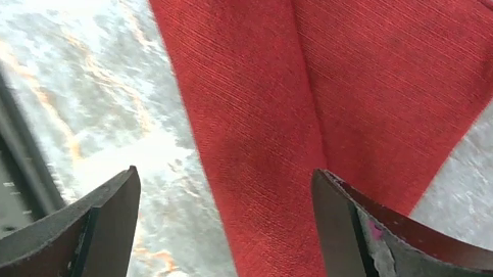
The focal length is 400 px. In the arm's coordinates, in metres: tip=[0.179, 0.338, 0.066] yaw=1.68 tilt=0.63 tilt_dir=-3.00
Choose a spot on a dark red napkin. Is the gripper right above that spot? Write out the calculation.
Dark red napkin: pixel (324, 51)
Where the gripper would land: (226, 156)
Gap right in the image ≈ 0.046 m
Gap up in the image ≈ 0.044 m
Image right, in the arm's axes = (cos(yaw), sin(yaw)) = (cos(1.68), sin(1.68)) = (-0.109, 0.994)
Image up, in the arm's axes = (-sin(yaw), cos(yaw)) = (-0.994, -0.109)
Move = gap right × image right + gap up × image up = 0.046 × (-0.109, 0.994) + 0.044 × (-0.994, -0.109) = (-0.049, 0.041) m
New position = tip + move = (0.179, 0.338) + (-0.049, 0.041) = (0.130, 0.379) m
Length of the move = √((-0.049)² + 0.041²) = 0.064 m
Lined up (within 0.02 m)? 0.064 ≥ 0.02, so no
